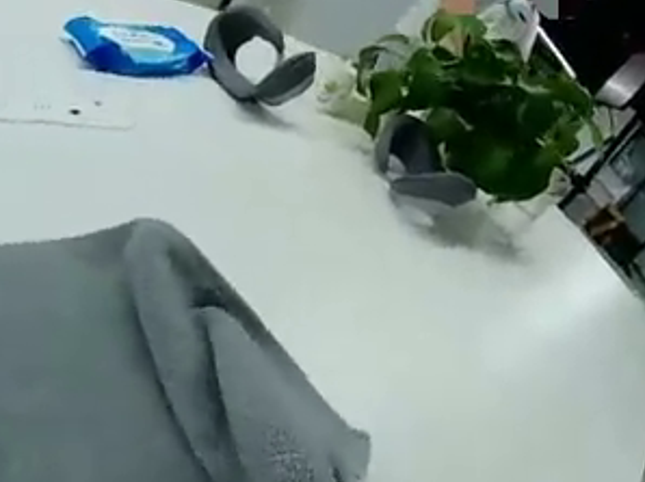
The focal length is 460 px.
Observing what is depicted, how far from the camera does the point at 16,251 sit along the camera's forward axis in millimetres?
227

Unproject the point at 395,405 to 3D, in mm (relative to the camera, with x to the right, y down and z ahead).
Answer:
(50, 114, 303)

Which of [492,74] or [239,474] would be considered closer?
[239,474]

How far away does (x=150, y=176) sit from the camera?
35.5cm

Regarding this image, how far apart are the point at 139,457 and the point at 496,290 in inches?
19.85

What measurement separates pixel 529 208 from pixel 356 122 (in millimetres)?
328

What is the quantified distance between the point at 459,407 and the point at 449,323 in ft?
0.358

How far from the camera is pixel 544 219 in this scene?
4.031 ft

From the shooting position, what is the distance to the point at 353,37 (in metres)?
3.104

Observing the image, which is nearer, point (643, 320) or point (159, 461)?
point (159, 461)

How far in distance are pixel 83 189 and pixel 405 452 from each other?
291mm

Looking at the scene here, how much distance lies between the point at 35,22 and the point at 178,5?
0.432 meters

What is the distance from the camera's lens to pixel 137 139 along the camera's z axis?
386 mm

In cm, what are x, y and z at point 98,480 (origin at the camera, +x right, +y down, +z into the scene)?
(-10.0, 9.9, 16.1)

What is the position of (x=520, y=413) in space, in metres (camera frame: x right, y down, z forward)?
(0.188, 0.160, 0.383)

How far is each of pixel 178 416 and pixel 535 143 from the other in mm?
605

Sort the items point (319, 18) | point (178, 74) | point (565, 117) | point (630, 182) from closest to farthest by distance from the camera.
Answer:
point (178, 74)
point (565, 117)
point (319, 18)
point (630, 182)

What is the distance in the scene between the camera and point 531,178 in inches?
24.67

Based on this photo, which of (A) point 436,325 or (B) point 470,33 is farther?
(B) point 470,33

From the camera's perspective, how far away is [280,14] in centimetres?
303.9

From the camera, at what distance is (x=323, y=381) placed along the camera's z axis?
0.938 feet

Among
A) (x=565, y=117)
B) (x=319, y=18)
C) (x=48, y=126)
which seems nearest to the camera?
(x=48, y=126)

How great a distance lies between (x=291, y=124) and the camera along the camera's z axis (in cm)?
61.3
